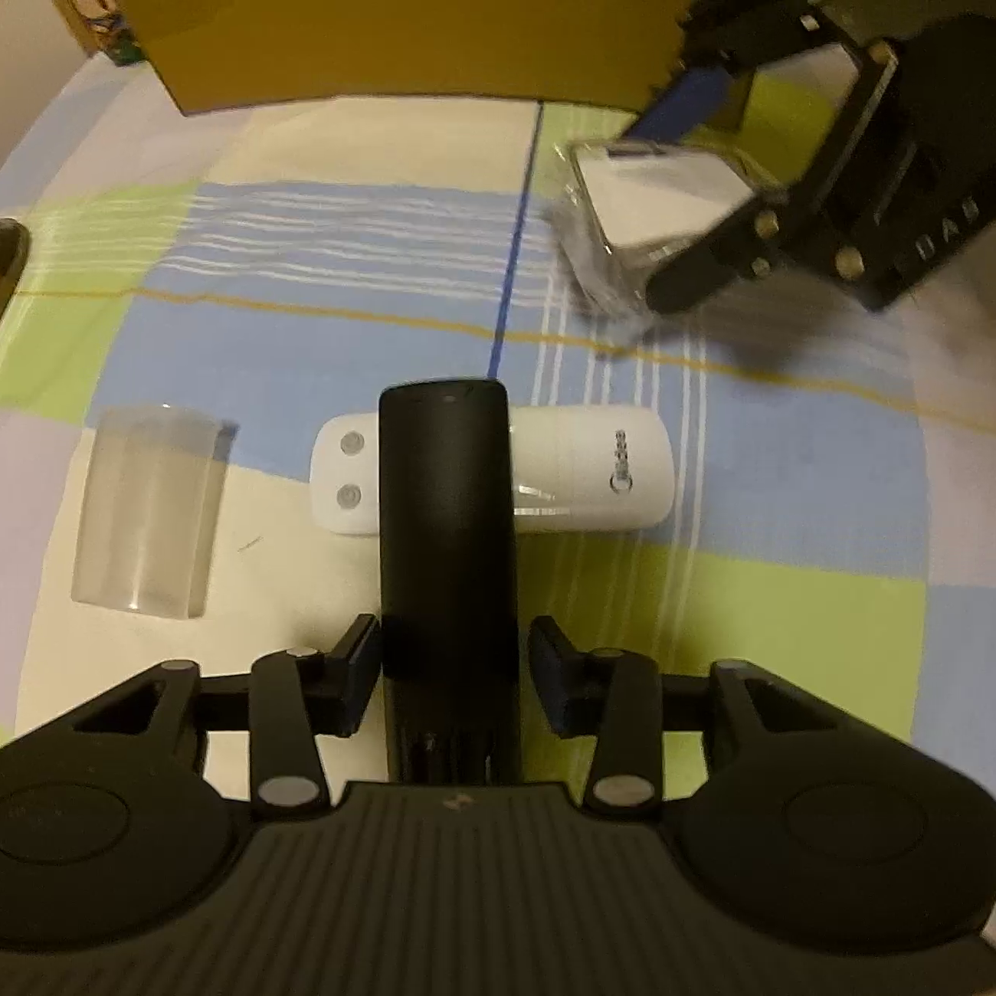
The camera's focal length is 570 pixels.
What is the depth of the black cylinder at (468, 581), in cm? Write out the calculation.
Actual size ≈ 3.6 cm
Endpoints: (381, 584), (516, 580)
Apparent size = sqrt((516 - 381)^2 + (584 - 580)^2) = 135 px
Depth = focal length * actual size / apparent size = 570 * 3.6 / 135 = 15.2 cm
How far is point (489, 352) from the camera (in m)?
0.199
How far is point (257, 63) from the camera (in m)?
0.236
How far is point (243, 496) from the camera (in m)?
0.194
